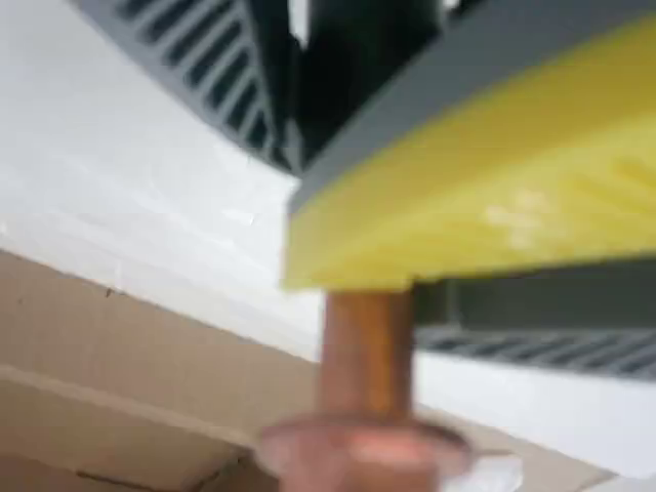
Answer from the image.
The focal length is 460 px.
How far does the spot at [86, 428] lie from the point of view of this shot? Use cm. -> approx. 27.1 centimeters
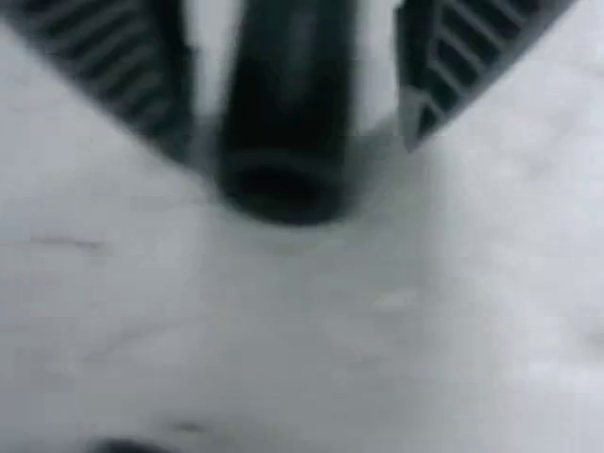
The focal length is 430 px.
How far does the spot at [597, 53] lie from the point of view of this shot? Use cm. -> approx. 9.3 centimeters
